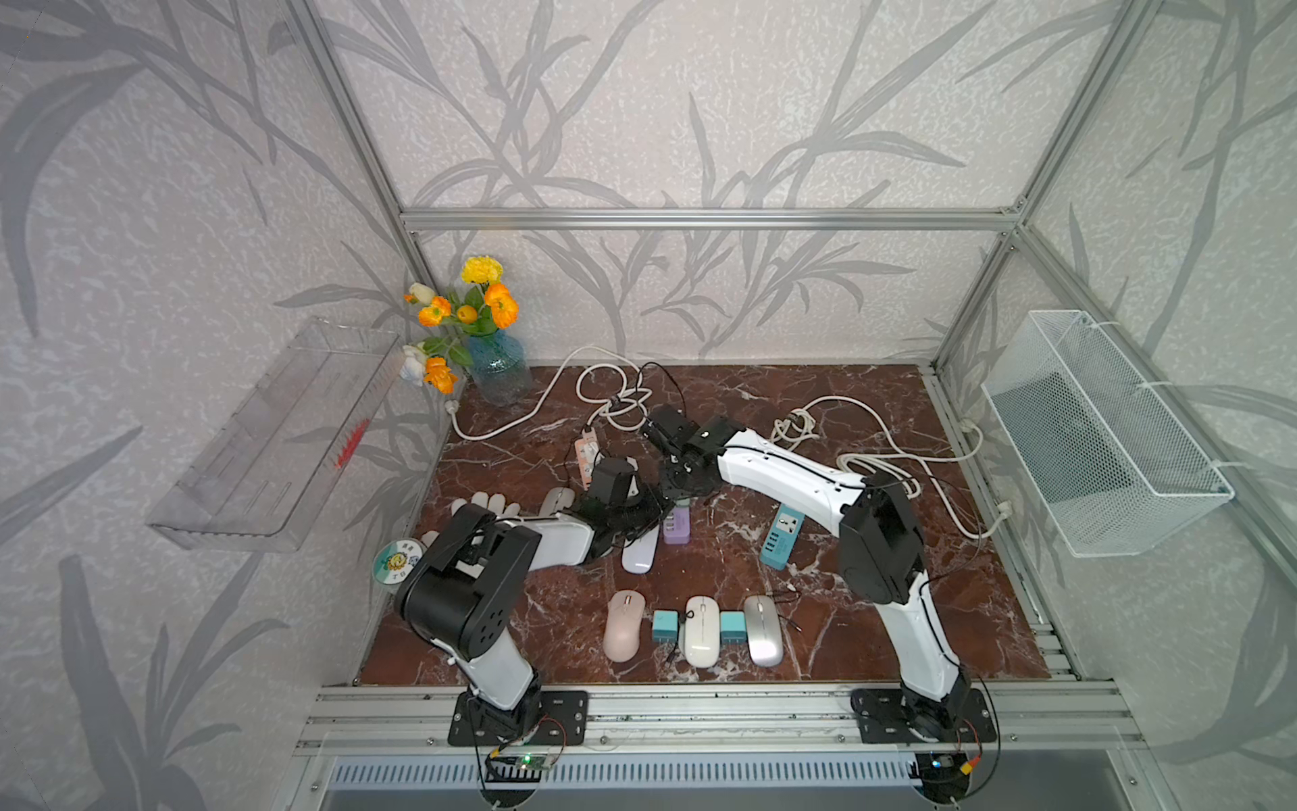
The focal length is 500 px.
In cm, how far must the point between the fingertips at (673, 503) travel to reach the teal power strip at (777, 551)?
20.9
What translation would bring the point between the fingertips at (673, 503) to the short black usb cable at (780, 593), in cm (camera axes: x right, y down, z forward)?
19.0, 14.4, -7.1
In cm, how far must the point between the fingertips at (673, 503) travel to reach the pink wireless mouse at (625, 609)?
20.7
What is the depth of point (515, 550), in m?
0.494
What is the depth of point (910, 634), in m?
0.591
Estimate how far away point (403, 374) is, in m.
0.862
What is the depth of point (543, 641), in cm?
82.8
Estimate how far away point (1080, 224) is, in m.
0.850
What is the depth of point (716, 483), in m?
0.672
